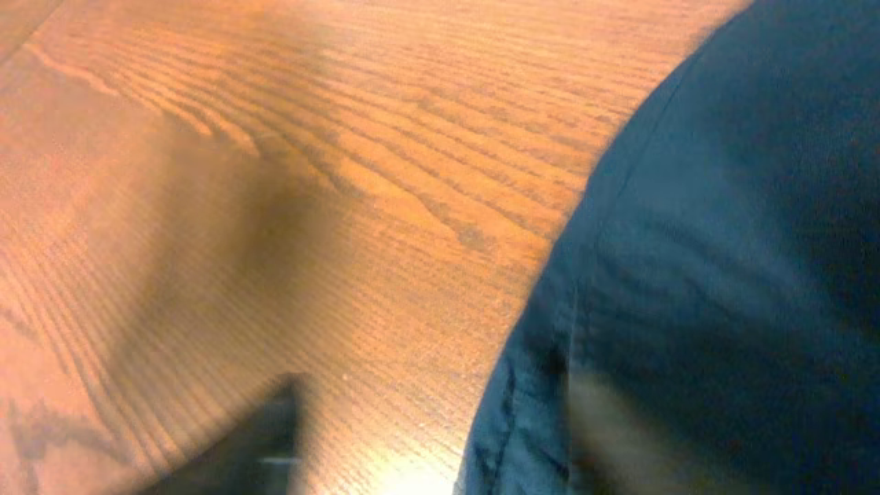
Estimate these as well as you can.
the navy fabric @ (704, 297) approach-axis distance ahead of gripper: 68 millimetres
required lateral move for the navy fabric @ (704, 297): right
